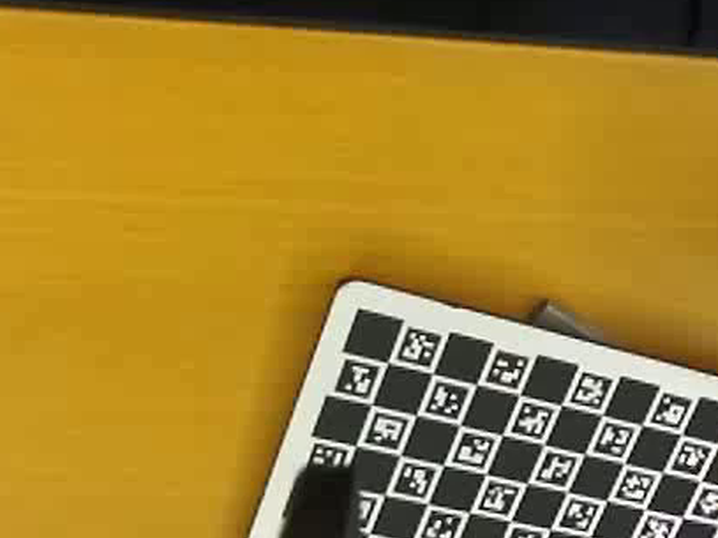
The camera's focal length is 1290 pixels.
Q: Along the viewing direction, how far away is the checkered board @ x=533, y=505?
1. 563 millimetres 2. 1185 millimetres 3. 2491 millimetres
A: 1.
Q: What's the camera's distance to pixel x=512, y=530?
1. 567 millimetres 2. 2545 millimetres 3. 1201 millimetres
A: 1.
Q: Estimate depth: pixel x=304, y=247.
1. 528 millimetres 2. 338 millimetres 3. 216 millimetres 4. 138 millimetres
A: 1.
Q: Quick one: depth of pixel x=336, y=209?
1. 5190 millimetres 2. 525 millimetres 3. 1127 millimetres 4. 2418 millimetres
A: 2.
Q: Estimate the camera's range to pixel x=353, y=364.
1. 988 millimetres 2. 527 millimetres
A: 2.
Q: How far back from the lens is pixel x=459, y=433?
1. 250 millimetres 2. 545 millimetres
A: 2.
Q: Tell me how far into the scene pixel x=380, y=388 sits, measured from the camera.
1. 533 millimetres 2. 267 millimetres
A: 1.
